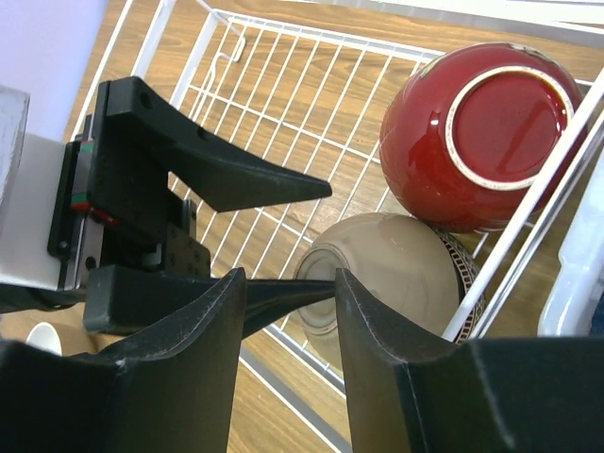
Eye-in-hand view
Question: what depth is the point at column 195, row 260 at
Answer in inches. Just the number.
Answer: 8

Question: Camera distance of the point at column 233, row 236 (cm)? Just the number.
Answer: 43

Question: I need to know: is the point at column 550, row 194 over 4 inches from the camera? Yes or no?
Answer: yes

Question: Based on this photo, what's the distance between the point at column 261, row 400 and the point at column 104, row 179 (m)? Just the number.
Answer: 0.31

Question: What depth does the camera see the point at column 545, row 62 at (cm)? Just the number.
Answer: 18

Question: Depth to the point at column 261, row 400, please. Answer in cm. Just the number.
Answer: 38

